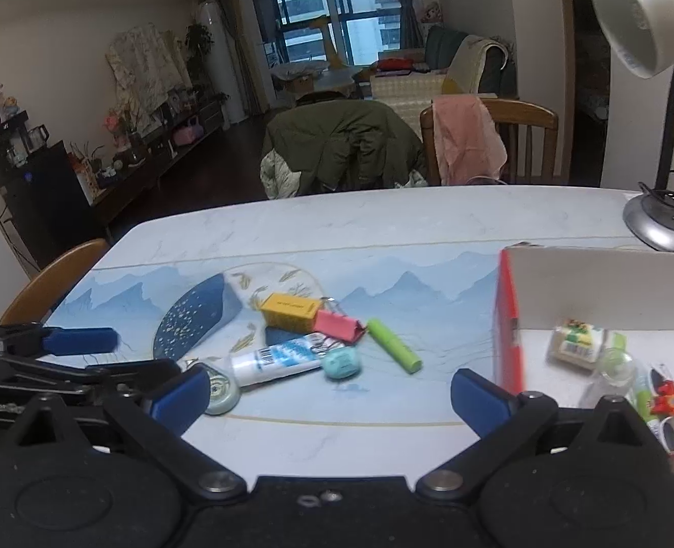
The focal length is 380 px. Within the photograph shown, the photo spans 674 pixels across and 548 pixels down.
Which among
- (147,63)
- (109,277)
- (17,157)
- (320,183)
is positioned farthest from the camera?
(147,63)

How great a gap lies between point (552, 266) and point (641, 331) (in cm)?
16.7

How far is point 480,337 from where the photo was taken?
1.321ft

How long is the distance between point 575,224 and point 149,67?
4.081m

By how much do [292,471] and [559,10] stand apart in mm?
2327

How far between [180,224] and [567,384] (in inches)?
29.98

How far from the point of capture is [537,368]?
350 millimetres

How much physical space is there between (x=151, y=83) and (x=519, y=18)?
339.2 centimetres

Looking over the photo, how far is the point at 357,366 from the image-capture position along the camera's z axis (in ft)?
1.270

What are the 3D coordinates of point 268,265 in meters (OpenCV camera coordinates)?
(-0.107, -0.014, 0.586)

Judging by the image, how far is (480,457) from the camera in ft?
0.204

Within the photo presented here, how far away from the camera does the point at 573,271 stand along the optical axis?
332mm

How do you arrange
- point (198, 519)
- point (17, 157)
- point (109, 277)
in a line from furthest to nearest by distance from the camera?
1. point (17, 157)
2. point (109, 277)
3. point (198, 519)

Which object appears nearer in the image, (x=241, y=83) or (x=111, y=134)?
(x=111, y=134)

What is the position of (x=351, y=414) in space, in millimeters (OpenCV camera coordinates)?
(14, 138, 357)

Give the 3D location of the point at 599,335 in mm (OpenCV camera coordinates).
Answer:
(259, 59, 307)

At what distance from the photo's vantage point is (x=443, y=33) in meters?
3.010

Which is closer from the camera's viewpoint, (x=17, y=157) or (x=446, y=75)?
(x=17, y=157)

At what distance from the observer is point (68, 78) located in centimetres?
223.1

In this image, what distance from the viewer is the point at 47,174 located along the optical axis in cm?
190.0

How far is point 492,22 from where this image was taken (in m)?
1.910

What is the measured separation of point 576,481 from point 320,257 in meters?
0.537

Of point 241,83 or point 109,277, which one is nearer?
point 109,277
